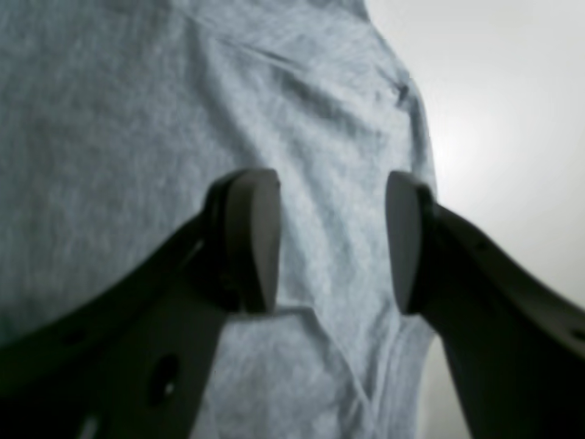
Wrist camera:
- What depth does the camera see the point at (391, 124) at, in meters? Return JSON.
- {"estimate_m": 0.254}
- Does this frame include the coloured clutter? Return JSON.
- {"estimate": false}
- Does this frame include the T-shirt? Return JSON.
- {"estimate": true}
